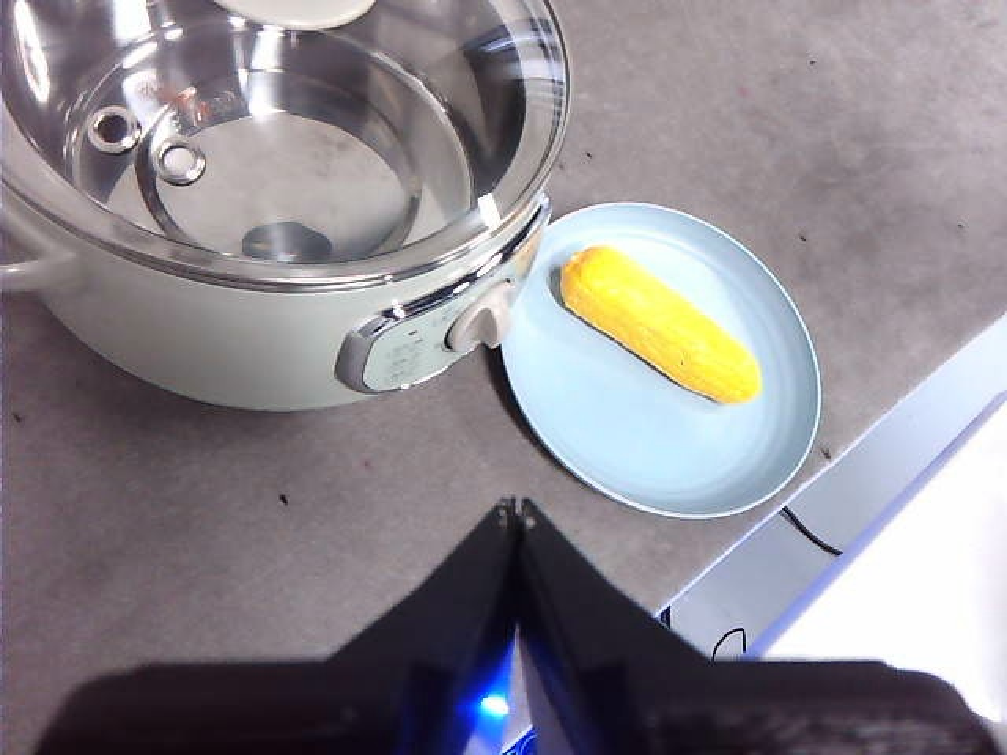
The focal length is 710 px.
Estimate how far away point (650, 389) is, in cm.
42.1
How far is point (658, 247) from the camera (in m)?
0.462
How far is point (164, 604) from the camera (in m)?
0.319
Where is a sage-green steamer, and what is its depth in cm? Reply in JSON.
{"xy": [205, 337], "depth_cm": 27.3}
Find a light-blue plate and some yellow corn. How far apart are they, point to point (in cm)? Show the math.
Light-blue plate: at (630, 449), depth ≈ 40.3 cm
Yellow corn: at (660, 321), depth ≈ 40.8 cm
Gap across the image ≈ 7.5 cm
Depth gap = 40.8 − 40.3 = 0.5 cm
Distance = √(gap across the image² + depth gap²) = √(7.5² + 0.5²) = 7.5 cm
